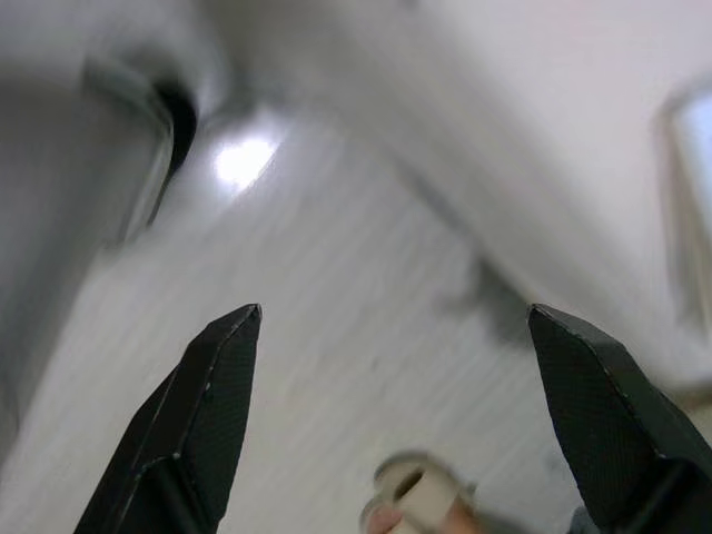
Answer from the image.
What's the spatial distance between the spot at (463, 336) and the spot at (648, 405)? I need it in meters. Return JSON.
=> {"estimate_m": 0.74}
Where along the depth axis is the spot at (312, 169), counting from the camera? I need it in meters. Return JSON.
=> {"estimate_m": 0.63}
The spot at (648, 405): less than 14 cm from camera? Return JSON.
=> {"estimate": true}
